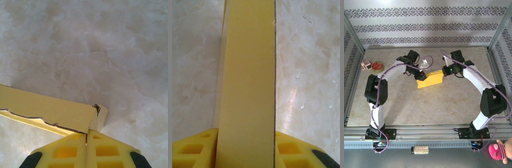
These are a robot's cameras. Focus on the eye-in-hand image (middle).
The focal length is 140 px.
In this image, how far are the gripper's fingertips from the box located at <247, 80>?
~4.4 centimetres
